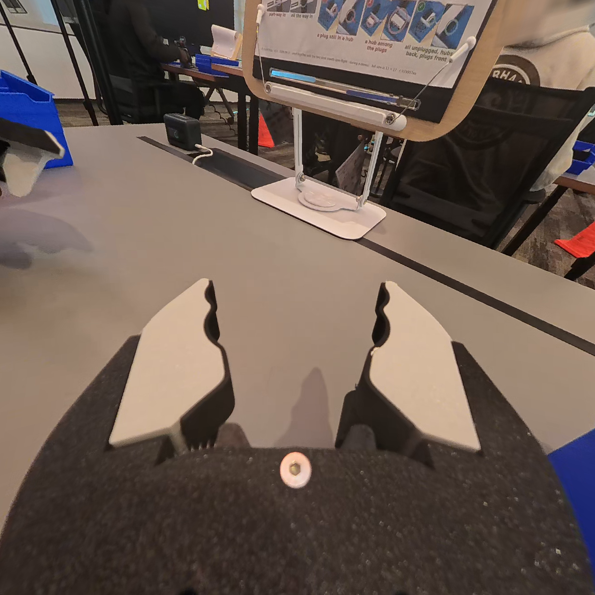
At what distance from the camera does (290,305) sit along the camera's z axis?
0.889 ft

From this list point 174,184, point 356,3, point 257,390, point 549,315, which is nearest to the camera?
point 257,390

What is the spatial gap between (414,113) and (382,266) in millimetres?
186

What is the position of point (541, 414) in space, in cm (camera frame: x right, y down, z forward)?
(21.2, 10.2, 21.6)

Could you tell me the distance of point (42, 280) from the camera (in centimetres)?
24.7

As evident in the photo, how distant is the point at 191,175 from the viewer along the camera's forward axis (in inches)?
19.41

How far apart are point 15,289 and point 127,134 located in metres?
0.575

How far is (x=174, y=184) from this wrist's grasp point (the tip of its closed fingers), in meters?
0.426

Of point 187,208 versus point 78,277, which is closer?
point 78,277

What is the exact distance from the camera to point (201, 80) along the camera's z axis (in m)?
2.011

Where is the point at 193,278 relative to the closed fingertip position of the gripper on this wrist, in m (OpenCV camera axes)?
(-0.117, -0.012, 0.137)

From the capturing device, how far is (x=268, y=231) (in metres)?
0.378

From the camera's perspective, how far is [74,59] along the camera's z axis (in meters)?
1.413

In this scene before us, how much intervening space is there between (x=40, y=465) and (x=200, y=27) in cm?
532.9

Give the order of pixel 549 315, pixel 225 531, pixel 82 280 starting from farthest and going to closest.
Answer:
pixel 549 315
pixel 82 280
pixel 225 531

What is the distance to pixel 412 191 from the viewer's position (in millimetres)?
1069

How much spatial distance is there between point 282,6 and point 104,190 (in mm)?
362

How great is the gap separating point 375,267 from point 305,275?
106mm

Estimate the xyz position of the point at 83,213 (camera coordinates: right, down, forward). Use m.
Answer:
(-0.293, -0.115, 0.342)

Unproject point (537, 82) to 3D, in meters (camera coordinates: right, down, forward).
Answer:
(0.759, -0.681, 0.790)

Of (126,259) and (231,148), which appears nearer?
(126,259)

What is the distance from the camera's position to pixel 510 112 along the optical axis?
713 millimetres

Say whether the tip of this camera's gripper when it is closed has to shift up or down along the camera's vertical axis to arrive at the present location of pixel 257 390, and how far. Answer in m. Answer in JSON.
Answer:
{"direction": "down", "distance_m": 0.083}

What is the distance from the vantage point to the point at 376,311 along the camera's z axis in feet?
0.425

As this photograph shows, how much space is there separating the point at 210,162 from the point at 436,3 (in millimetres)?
450

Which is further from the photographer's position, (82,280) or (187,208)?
(187,208)

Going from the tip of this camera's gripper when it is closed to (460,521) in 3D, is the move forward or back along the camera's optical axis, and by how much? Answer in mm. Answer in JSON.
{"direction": "back", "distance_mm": 101}
